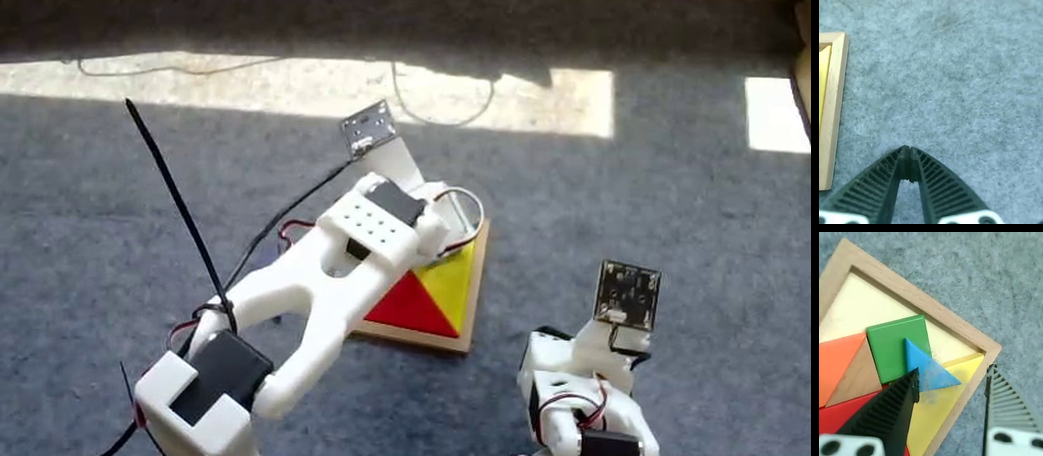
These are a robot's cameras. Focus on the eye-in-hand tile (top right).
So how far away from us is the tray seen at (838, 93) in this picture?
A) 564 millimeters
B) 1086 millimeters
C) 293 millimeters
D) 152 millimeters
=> D) 152 millimeters
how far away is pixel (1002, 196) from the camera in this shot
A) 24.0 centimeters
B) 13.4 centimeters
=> B) 13.4 centimeters
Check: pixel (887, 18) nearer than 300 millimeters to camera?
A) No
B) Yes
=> B) Yes
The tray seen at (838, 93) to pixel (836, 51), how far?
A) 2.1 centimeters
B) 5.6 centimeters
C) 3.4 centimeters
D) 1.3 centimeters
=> C) 3.4 centimeters
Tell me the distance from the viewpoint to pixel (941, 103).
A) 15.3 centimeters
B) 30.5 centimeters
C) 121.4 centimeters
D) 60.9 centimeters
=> A) 15.3 centimeters
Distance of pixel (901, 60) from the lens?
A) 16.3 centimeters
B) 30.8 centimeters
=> A) 16.3 centimeters
